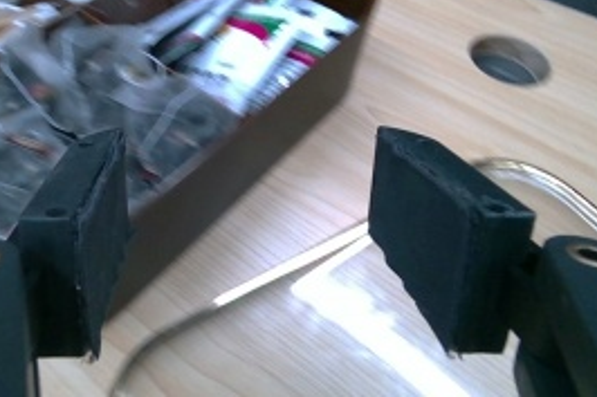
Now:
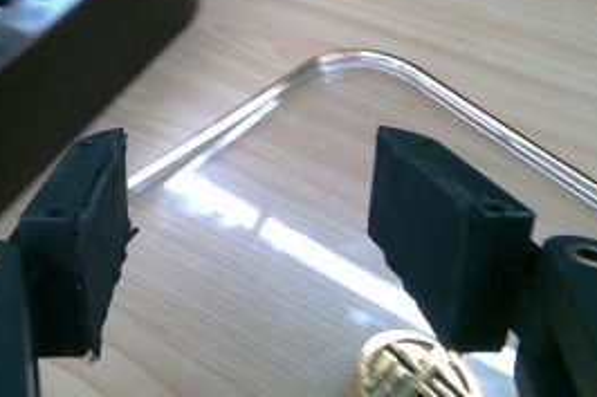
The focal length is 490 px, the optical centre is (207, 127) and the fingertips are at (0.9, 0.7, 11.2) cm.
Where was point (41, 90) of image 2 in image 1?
[232, 162]
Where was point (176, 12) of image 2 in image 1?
[335, 90]
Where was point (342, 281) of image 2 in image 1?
out of view
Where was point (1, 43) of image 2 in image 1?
[203, 112]
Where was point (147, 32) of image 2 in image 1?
[313, 109]
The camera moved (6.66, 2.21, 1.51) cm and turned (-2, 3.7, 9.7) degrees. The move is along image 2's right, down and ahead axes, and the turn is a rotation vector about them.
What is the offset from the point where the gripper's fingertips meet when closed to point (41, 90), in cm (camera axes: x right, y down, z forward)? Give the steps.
Match in image 1: (232, 162)
Lens distortion: small
Without the rotation = (232, 162) rotated by (2, -3.7, -9.7) degrees = (205, 143)
Parallax in x = 205 - 41 = 164 px
Pixels from centre = 205 - 207 = -2 px
Depth = (focal length * move right - pixels from centre * move ahead) / parallax = (490 * 6.66 - (-2) * 1.51) / 164 = (3263.4 - (-3.02)) / 164 = 3266.42 / 164 = 19.9 cm
Right of the camera = (x - centre x) * depth / focal length = (41 - 207) * 19.9 / 490 = -6.7 cm
Down from the camera = (y - centre y) * depth / focal length = (90 - 127) * 19.9 / 490 = -1.5 cm
Offset = (right, down, depth) - fingertips = (-6.7, -1.5, 19.9) - (0.9, 0.7, 11.2) = (-7.6, -2.2, 8.7) cm
Between the fingers? no
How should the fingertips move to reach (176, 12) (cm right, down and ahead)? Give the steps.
Match in image 1: (335, 90)
Lens distortion: small
Without the rotation = (335, 90) rotated by (2, -3.7, -9.7) degrees = (293, 55)
Parallax in x = 293 - 176 = 117 px
Pixels from centre = 293 - 207 = 86 px
Depth = (focal length * move right - pixels from centre * move ahead) / parallax = (490 * 6.66 - 86 * 1.51) / 117 = (3263.4 - 129.86) / 117 = 3133.54 / 117 = 26.8 cm
Right of the camera = (x - centre x) * depth / focal length = (176 - 207) * 26.8 / 490 = -1.7 cm
Down from the camera = (y - centre y) * depth / focal length = (12 - 127) * 26.8 / 490 = -6.3 cm
Offset = (right, down, depth) - fingertips = (-1.7, -6.3, 26.8) - (0.9, 0.7, 11.2) = (-2.6, -7.0, 15.6) cm
Between the fingers? no
